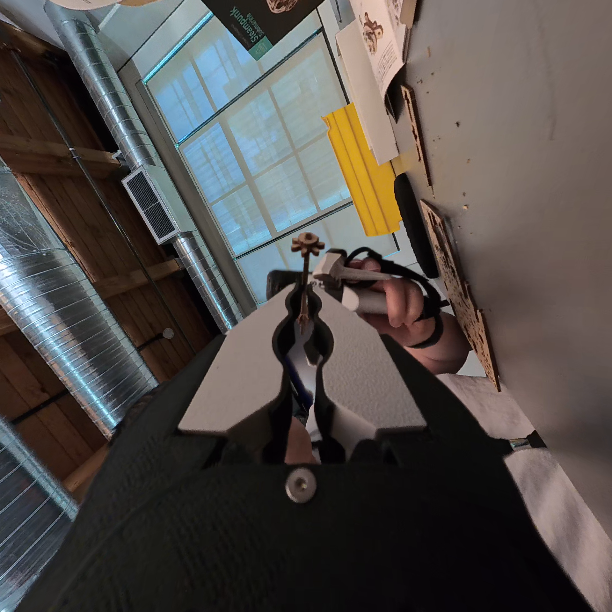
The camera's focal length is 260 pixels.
Operator: Find the depth of point <606, 377>.
Robot: 8.9cm.
Operator: i need the depth for point <575, 502>
Robot: 20.8cm.
Operator: Between point <61, 169> and point <384, 231>, which is further from where the shot was taken?
Robot: Point <61, 169>.
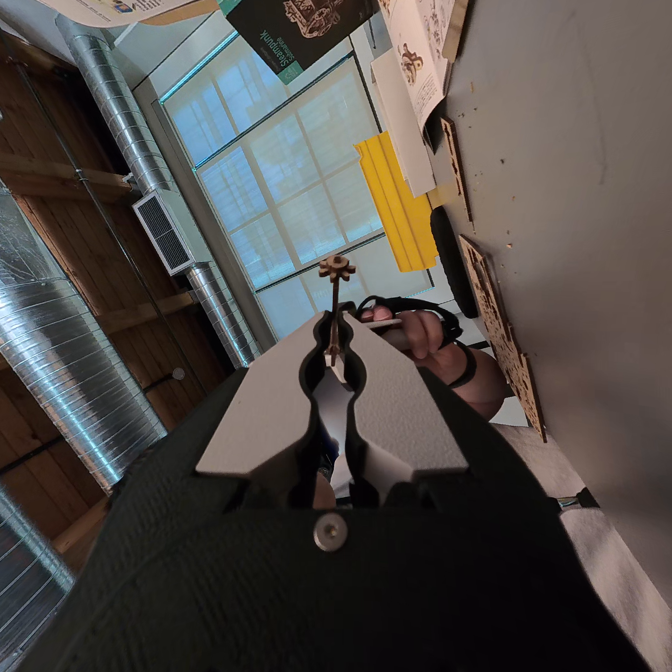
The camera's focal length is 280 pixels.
Operator: Find the depth of point <552, 330>.
Robot: 15.8cm.
Operator: i need the depth for point <53, 282>
Robot: 164.2cm.
Operator: Between point <487, 472> and point <295, 367>, which is further from where the shot was taken?
Robot: Point <295, 367>.
